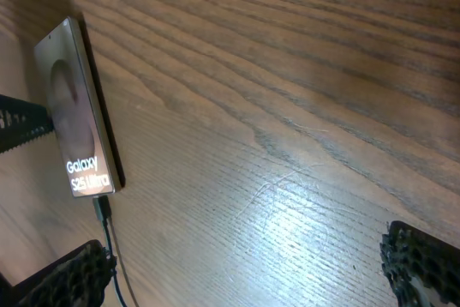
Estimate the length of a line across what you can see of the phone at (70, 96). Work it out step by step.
True size ≈ 15.8 cm
Endpoints: (53, 29), (97, 195)
Size in the image = √((97 - 53)² + (195 - 29)²) = 172 px
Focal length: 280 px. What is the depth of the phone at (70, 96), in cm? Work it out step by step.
Distance = focal length × true size / size in the image = 280 × 15.8 / 172 = 25.7 cm
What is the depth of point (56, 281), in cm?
7.0
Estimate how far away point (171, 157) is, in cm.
22.0
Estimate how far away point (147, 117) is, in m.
0.226
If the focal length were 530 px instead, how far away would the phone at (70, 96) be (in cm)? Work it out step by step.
Distance = focal length × true size / size in the image = 530 × 15.8 / 172 = 48.7 cm
